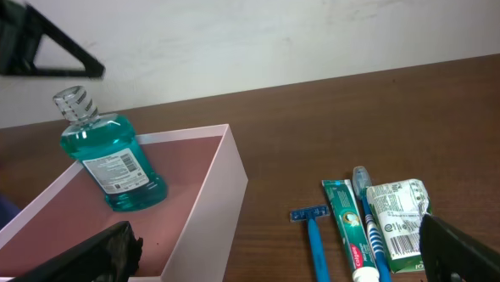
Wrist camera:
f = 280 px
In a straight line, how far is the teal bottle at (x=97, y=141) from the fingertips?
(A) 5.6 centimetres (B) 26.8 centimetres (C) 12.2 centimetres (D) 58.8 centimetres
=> B
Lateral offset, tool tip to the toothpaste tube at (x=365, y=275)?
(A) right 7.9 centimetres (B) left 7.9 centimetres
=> A
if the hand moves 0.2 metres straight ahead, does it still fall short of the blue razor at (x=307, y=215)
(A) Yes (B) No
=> B
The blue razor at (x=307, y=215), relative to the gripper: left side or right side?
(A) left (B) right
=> B
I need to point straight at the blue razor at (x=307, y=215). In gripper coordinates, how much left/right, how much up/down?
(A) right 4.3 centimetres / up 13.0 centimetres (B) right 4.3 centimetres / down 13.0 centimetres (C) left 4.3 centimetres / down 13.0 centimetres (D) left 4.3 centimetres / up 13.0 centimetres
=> B
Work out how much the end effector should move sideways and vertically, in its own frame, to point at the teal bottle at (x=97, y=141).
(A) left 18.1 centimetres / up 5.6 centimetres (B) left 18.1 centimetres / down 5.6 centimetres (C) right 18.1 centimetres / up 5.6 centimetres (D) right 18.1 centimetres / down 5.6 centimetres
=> B
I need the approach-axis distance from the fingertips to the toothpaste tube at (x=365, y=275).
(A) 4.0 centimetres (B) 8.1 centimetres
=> B
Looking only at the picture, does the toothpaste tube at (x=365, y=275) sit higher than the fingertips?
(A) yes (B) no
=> B
